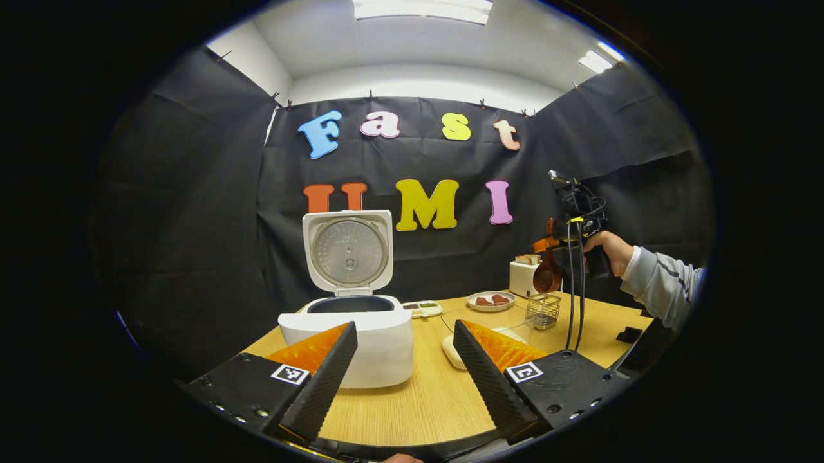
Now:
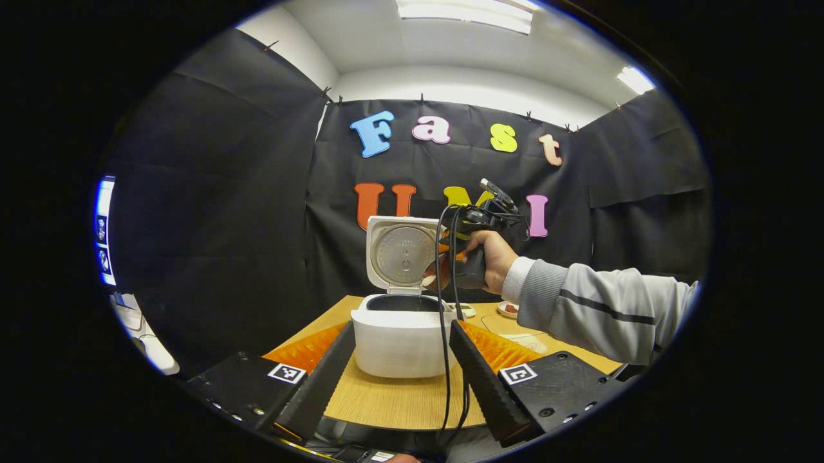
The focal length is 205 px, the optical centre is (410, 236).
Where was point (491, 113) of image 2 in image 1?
[442, 104]
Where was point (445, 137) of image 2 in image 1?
[395, 131]
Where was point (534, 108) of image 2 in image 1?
[487, 96]
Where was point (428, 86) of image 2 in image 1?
[380, 84]
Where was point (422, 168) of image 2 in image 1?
[372, 165]
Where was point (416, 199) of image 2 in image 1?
[367, 196]
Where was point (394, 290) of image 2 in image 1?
[342, 292]
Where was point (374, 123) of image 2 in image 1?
[322, 124]
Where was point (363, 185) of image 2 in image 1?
[312, 187]
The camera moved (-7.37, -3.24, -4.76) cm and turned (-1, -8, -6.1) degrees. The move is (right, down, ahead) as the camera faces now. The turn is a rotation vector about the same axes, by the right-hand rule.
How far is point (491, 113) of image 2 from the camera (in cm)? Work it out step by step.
Match in image 1: (442, 104)
Lens distortion: too large to triangulate
Depth by eye ≈ 97.4 cm
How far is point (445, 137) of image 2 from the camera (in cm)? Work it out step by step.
Match in image 1: (395, 131)
Lens distortion: too large to triangulate
Depth by eye ≈ 97.5 cm
